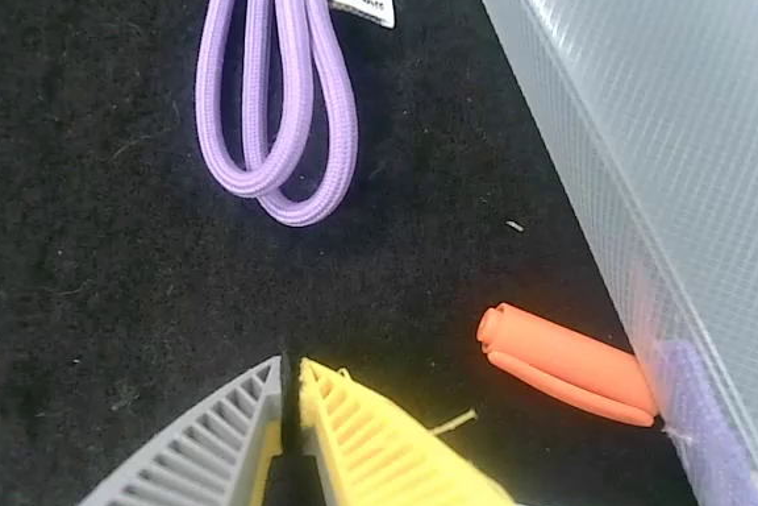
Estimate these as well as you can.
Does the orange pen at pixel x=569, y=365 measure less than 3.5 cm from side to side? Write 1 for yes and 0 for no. 1
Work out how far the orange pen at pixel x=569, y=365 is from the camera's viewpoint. about 5.0 in
